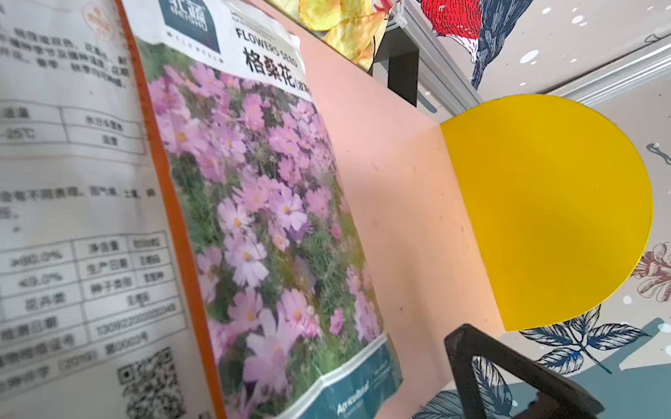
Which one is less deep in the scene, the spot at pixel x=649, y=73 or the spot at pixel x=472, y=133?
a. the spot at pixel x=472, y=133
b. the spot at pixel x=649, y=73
a
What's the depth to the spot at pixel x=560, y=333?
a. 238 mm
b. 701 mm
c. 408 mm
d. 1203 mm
b
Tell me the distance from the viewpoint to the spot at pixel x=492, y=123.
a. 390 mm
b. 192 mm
a
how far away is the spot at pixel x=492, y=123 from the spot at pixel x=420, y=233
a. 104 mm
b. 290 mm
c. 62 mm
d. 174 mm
d
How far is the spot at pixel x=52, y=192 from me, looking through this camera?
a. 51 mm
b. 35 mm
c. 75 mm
c
